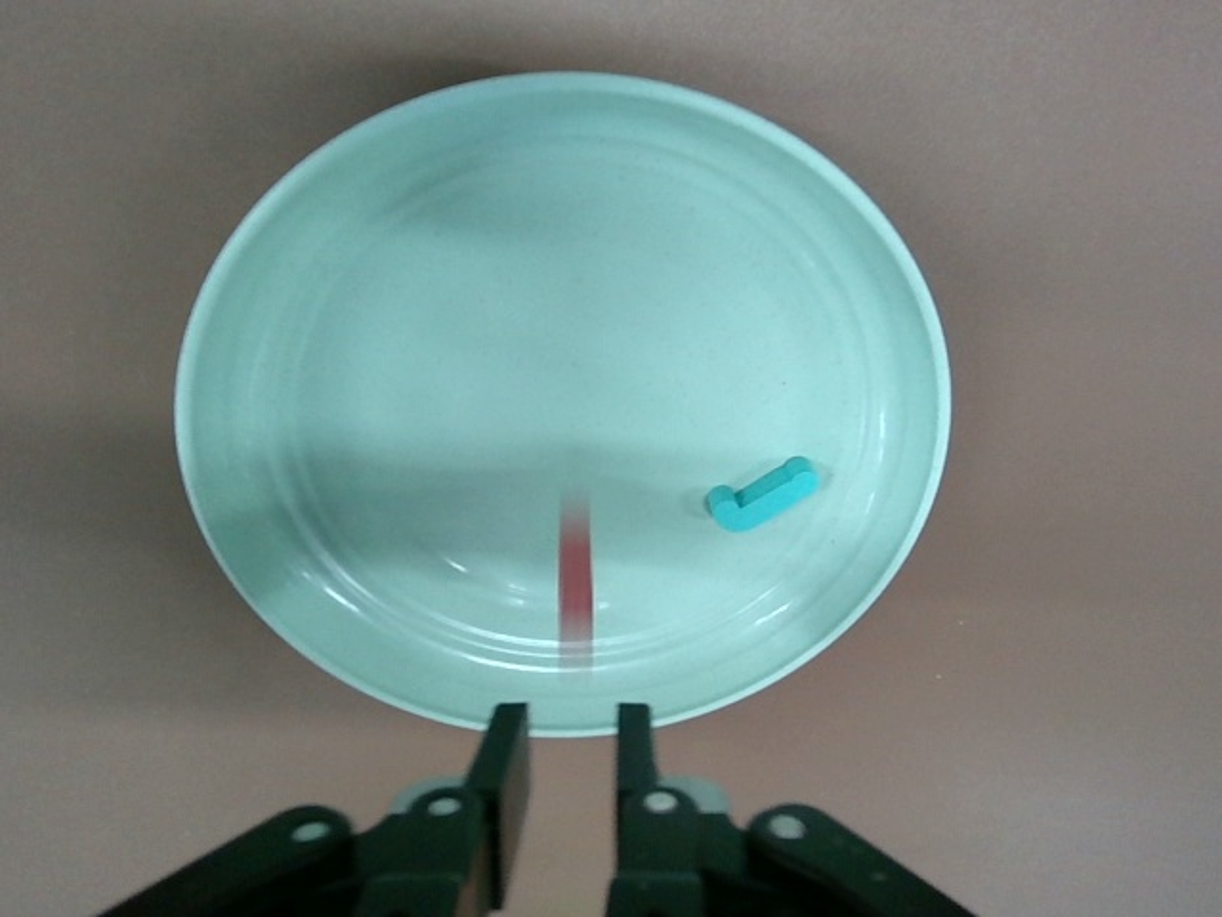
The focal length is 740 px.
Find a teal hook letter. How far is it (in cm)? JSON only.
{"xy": [764, 495], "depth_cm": 22.0}
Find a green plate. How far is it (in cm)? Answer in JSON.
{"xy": [554, 249], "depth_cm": 18.2}
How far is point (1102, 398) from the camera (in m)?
0.23
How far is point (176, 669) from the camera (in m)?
0.25
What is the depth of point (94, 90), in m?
0.16
